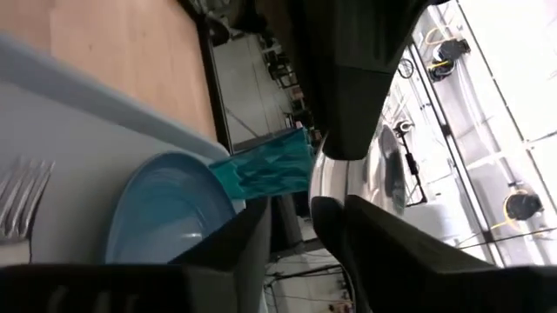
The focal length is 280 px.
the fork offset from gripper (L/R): 16.5 centimetres to the left
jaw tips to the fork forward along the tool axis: 5.6 centimetres
